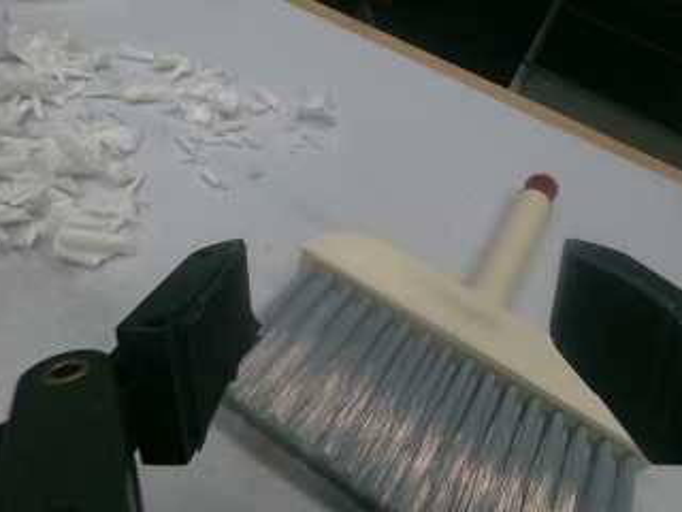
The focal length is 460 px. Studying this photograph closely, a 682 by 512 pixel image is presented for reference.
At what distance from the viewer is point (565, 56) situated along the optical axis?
4.698ft

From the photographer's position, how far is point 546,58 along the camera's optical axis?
1.470 metres

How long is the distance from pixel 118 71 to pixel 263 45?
0.129 meters

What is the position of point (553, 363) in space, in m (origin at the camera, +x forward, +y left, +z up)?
(0.193, -0.091, -0.046)

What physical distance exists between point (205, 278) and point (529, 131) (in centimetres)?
38.5

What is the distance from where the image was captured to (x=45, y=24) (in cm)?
33.9

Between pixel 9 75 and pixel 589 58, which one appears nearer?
pixel 9 75

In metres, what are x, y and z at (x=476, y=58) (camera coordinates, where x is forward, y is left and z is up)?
(1.633, -0.488, 0.708)

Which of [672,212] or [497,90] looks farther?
[497,90]

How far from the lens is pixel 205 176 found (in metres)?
0.256

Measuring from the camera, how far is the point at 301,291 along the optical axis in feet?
0.700

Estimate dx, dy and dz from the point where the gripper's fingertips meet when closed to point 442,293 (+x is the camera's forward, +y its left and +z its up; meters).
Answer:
(0.103, -0.033, -0.011)

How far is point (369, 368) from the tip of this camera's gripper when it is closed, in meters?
0.083

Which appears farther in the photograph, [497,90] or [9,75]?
[497,90]

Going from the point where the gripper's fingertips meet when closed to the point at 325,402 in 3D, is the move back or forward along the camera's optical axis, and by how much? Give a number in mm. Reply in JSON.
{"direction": "forward", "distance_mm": 58}

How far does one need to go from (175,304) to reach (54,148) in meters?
0.211

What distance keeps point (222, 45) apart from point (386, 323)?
291 mm

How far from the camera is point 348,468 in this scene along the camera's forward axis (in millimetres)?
154

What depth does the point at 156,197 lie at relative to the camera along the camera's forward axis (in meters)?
0.236

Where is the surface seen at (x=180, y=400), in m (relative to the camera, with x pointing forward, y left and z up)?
(0.069, 0.023, -0.021)

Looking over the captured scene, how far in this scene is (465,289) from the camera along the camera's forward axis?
0.219m

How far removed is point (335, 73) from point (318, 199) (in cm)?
17.7

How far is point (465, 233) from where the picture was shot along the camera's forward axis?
27.2 cm

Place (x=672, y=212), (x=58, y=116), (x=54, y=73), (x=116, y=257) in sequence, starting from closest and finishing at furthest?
(x=116, y=257)
(x=58, y=116)
(x=54, y=73)
(x=672, y=212)

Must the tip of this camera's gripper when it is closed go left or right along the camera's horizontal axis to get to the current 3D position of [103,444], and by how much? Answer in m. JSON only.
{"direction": "left", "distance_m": 0.042}

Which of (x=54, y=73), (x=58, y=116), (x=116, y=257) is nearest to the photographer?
(x=116, y=257)
